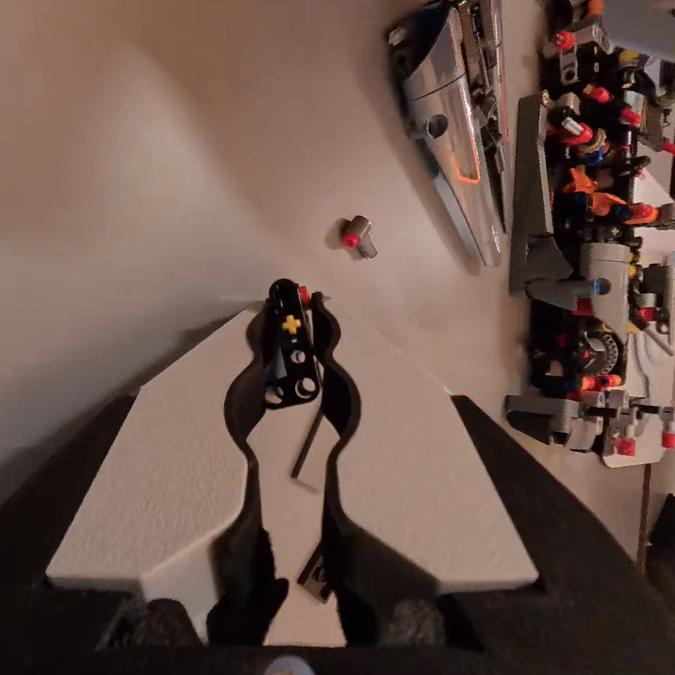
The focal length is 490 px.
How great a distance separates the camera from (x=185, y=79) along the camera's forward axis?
133 mm

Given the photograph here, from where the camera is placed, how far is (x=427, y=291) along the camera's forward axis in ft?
0.706

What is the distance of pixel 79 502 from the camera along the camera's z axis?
69 mm

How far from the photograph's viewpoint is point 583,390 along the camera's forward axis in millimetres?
276

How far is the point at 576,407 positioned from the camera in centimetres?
25.1

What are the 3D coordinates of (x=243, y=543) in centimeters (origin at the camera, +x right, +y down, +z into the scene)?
(-1.4, 3.0, 7.0)

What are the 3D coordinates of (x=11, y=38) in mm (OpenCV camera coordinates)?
(-73, -66, 103)

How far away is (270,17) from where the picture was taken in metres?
0.153

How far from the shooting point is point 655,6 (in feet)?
0.454

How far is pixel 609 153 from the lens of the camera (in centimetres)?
27.7

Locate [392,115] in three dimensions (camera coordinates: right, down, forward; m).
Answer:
(0.020, -0.086, 0.196)

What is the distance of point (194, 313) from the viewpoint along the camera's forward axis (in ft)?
0.448
